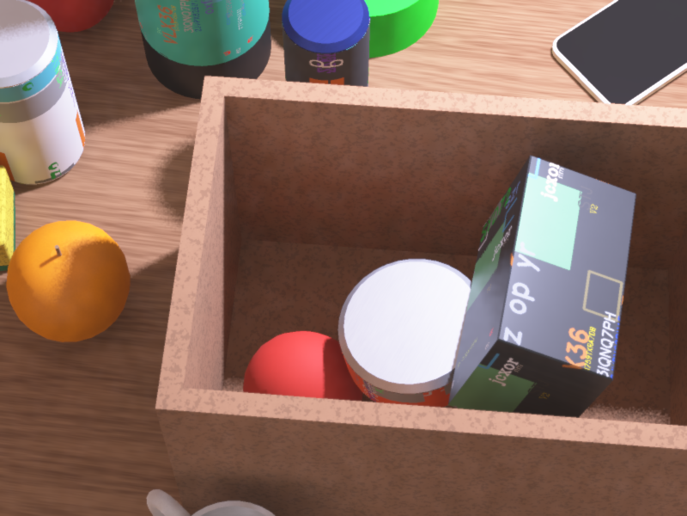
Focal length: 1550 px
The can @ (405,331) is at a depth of 872 mm.
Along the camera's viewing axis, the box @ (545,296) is 795 mm out.
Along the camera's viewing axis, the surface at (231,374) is 963 mm out.
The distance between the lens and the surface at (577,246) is 819 mm.
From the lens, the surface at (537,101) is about 858 mm away.
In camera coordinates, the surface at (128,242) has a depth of 1010 mm.
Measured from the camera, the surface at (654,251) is 977 mm away.
